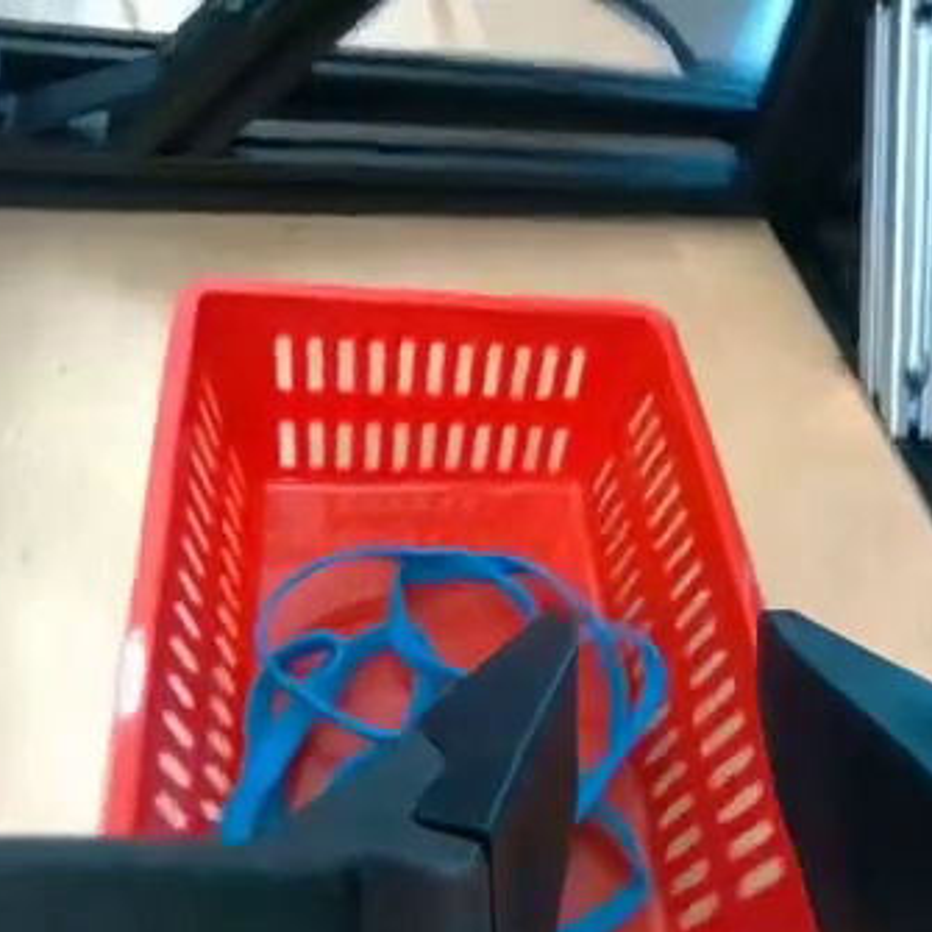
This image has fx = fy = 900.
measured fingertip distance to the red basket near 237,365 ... 142 millimetres
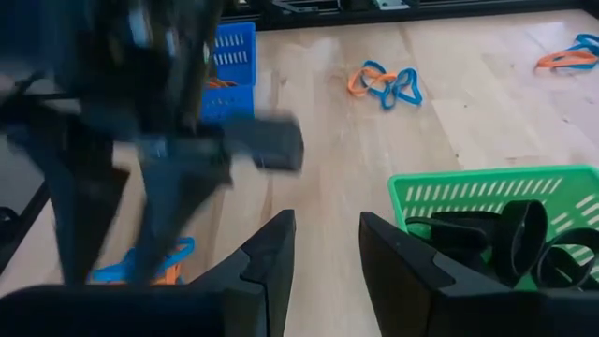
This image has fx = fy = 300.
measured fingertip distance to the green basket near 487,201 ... 190 millimetres
